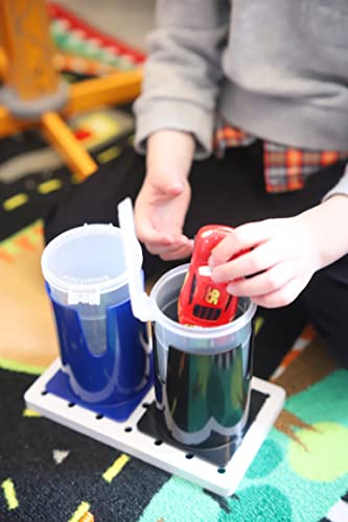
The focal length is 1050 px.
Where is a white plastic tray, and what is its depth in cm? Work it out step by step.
Location: (149, 447)
Opposite edges: (28, 407), (256, 451)
Size in the image = √((256 − 28)² + (451 − 407)²) = 232 px
Real size ≈ 17.3 cm
Depth = focal length × real size ÷ size in the image = 1050 × 17.3 ÷ 232 = 78.3 cm
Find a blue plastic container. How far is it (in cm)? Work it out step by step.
Location: (96, 316)
Opposite edges: (79, 227), (115, 404)
Size in the image = √((115 − 79)² + (404 − 227)²) = 181 px
Real size ≈ 13.3 cm
Depth = focal length × real size ÷ size in the image = 1050 × 13.3 ÷ 181 = 77.2 cm
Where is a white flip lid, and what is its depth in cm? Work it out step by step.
Location: (133, 269)
Opposite edges: (122, 200), (144, 321)
Size in the image = √((144 − 122)² + (321 − 200)²) = 123 px
Real size ≈ 8.4 cm
Depth = focal length × real size ÷ size in the image = 1050 × 8.4 ÷ 123 = 71.7 cm
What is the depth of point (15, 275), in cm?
95.7
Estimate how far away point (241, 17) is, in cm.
83.3
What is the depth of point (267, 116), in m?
0.858
